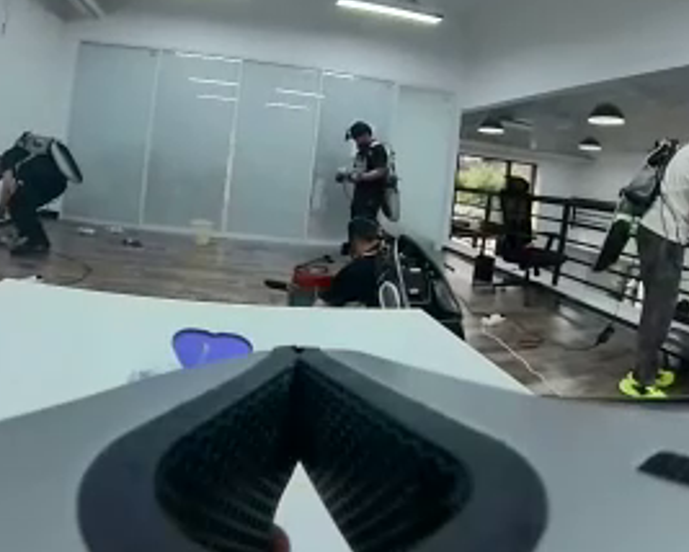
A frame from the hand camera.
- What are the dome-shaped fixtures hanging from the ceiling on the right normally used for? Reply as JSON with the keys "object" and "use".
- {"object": "pendant lamp", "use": "lighting a room"}
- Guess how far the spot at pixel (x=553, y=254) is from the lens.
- approx. 3.46 m
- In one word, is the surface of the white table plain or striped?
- Plain
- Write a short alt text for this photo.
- Several people wearing backpack-like gear work in a bright room, seen past a gripper over a white table.
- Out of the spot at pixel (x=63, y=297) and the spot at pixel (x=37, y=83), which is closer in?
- the spot at pixel (x=63, y=297)
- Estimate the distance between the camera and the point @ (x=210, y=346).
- approx. 0.50 m
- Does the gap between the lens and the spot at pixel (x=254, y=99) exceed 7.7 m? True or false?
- false
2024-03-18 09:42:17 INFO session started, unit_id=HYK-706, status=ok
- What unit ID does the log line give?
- HYK-706
